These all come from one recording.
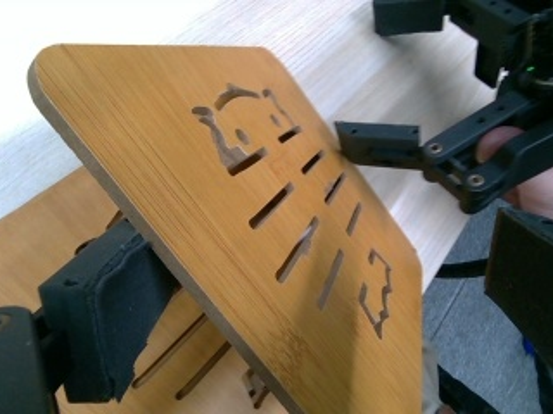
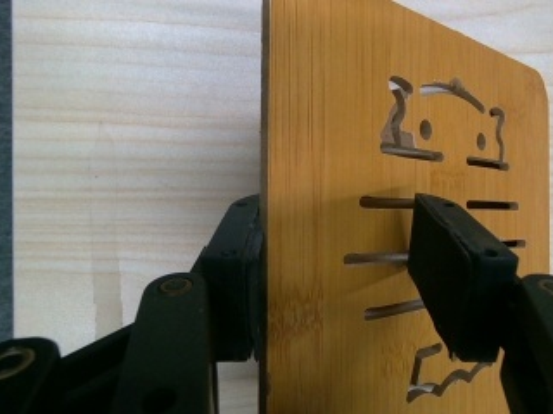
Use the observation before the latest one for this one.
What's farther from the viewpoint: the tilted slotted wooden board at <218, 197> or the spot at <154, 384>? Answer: The more distant is the spot at <154, 384>.
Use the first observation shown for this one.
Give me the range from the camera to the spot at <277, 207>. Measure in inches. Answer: It's 4.8 in away.
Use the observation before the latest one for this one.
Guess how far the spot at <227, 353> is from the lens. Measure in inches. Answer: 5.9 in, roughly.
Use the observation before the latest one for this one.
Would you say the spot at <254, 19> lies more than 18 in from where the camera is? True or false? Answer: False
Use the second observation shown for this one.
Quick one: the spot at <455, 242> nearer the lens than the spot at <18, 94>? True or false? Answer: True
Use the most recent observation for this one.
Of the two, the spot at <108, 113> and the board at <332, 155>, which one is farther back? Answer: The farther one is the spot at <108, 113>.
